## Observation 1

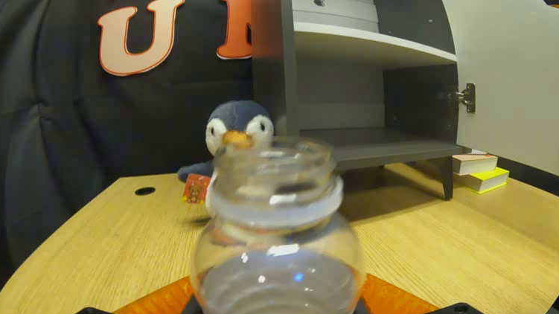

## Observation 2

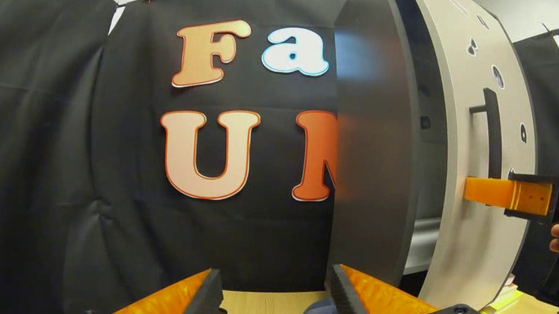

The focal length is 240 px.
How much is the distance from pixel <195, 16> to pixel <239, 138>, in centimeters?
~61.5 cm
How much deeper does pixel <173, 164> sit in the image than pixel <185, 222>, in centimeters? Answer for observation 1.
~29.6 cm
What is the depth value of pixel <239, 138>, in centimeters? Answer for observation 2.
~71.0 cm
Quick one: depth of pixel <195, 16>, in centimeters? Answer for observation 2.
~74.8 cm
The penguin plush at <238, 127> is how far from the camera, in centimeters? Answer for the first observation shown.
~32.2 cm
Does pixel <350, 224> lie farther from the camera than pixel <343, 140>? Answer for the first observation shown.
no
